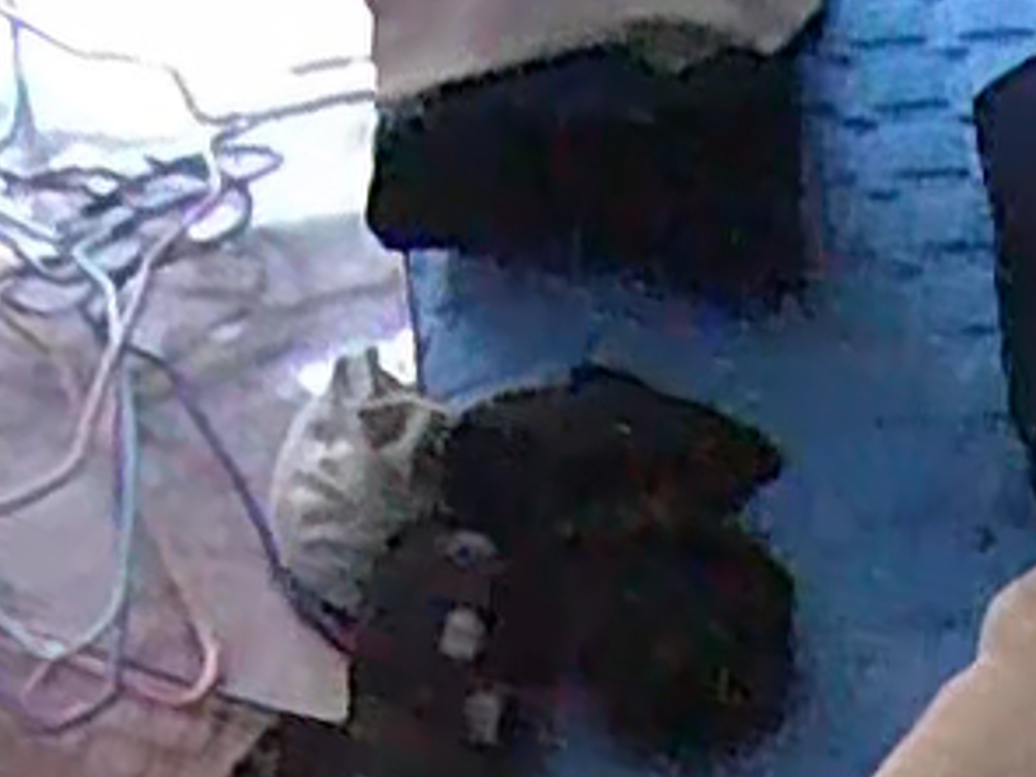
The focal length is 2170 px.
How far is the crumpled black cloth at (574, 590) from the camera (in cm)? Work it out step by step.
Edges: (361, 604), (796, 604)
True span ≈ 14.4 cm
Span in pixels = 796 - 361 = 435 px
Depth = focal length * true span / span in pixels = 2170 * 14.4 / 435 = 71.8 cm
